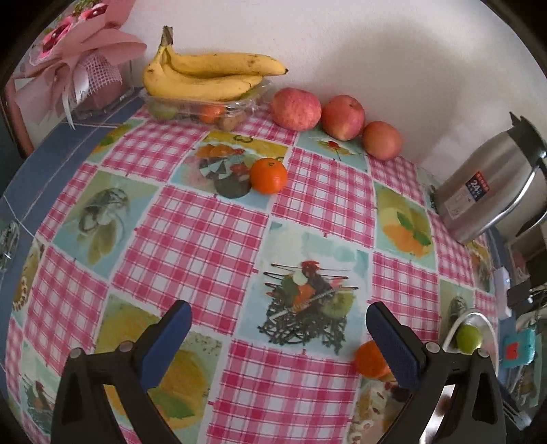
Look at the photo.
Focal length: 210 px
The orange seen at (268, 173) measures 1.5 in across.
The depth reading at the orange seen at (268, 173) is 7.7 in.
